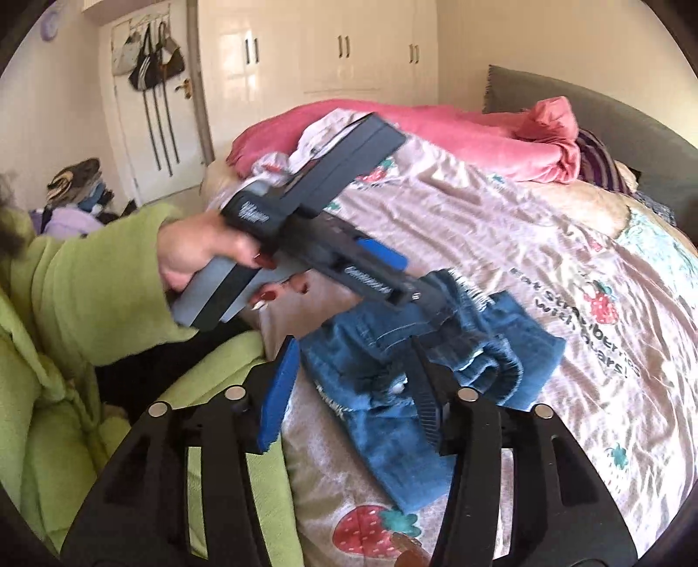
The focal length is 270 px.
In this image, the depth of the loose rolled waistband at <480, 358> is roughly 19 cm.
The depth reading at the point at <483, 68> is 166 cm.
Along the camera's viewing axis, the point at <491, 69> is 153 cm out.
